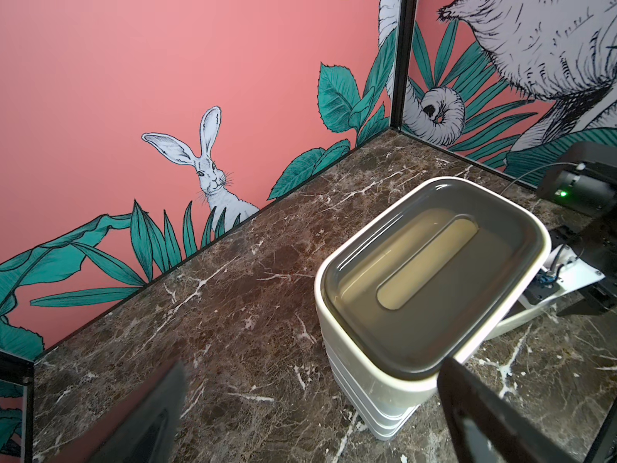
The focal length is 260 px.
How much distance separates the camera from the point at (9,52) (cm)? It's 35.5 cm away.
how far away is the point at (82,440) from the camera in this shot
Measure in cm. About 6.3 cm.
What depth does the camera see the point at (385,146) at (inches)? Estimated at 32.7 in.
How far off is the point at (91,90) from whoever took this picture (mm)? Maybe 424 mm.
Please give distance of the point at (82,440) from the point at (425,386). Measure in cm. About 16.7 cm.
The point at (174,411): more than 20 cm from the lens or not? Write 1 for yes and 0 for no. 0
